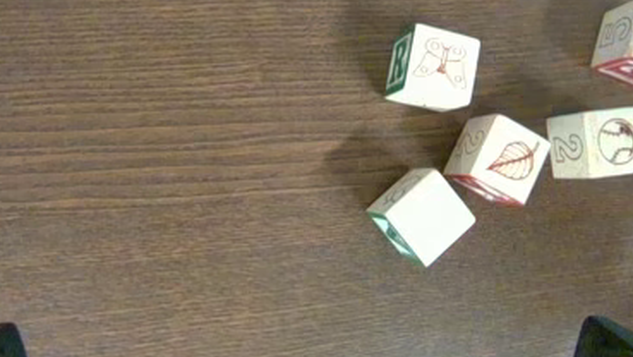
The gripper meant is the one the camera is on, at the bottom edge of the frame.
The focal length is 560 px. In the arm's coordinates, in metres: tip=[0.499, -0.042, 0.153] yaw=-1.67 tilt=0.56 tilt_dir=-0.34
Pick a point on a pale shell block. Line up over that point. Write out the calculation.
Pale shell block: at (500, 153)
Going straight down, the gripper lands at: (249, 257)
Error right in the image ~ 0.106 m
Error up in the image ~ 0.047 m
Image right, in the arm's axes = (cos(yaw), sin(yaw)) = (cos(-1.67), sin(-1.67)) = (-0.099, -0.995)
Image up, in the arm's axes = (-sin(yaw), cos(yaw)) = (0.995, -0.099)
Move = error right * image right + error up * image up = 0.106 * (-0.099, -0.995) + 0.047 * (0.995, -0.099) = (0.036, -0.110) m
Target = tip + move = (0.499, -0.042) + (0.036, -0.110) = (0.535, -0.152) m
Length of the move = sqrt(0.036**2 + (-0.110)**2) = 0.116 m
Lined up already (within 0.02 m)? 0.116 >= 0.02, so no
